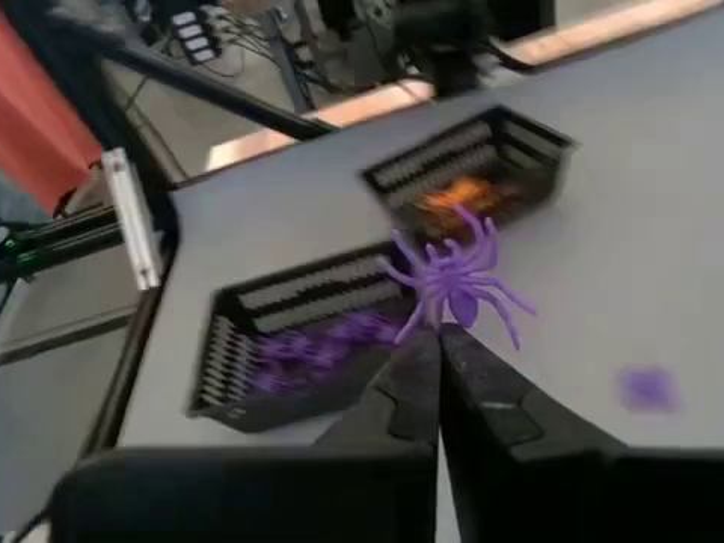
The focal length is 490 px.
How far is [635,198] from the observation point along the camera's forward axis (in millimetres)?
385

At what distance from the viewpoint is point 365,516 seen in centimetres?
3.6

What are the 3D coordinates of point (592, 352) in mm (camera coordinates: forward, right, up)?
(304, 147, -51)

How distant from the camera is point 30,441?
1.603 meters

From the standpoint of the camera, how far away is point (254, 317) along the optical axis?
0.388 metres

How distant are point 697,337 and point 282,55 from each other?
1713mm

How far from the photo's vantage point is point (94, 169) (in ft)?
9.490

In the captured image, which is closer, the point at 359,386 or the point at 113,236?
the point at 359,386

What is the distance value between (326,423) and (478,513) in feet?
0.879

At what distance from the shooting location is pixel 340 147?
0.590m

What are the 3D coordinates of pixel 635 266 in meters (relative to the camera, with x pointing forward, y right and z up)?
(0.339, 0.196, 0.004)

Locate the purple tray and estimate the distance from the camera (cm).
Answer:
(303, 344), 37.5 cm

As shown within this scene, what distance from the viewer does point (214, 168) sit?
2.088ft

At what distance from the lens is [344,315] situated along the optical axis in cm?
38.2

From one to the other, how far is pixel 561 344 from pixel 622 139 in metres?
0.241

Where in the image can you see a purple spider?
(454, 279)

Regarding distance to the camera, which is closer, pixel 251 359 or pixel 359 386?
pixel 359 386

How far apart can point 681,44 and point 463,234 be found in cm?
38.0

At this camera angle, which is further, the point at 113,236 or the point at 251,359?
the point at 113,236
